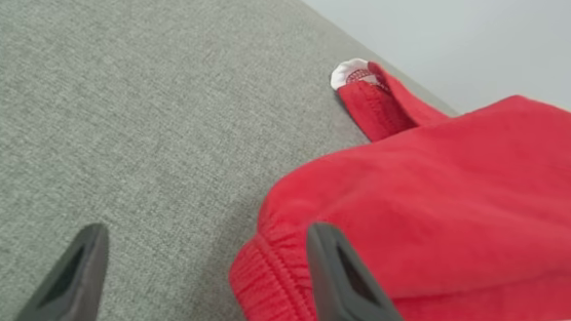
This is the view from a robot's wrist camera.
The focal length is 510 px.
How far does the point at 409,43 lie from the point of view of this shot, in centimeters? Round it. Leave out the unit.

57

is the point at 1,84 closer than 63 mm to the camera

no

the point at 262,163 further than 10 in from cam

no

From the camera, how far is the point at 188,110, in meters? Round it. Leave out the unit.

0.19

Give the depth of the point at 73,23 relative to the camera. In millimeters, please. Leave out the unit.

195

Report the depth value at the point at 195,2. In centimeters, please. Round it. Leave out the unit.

27

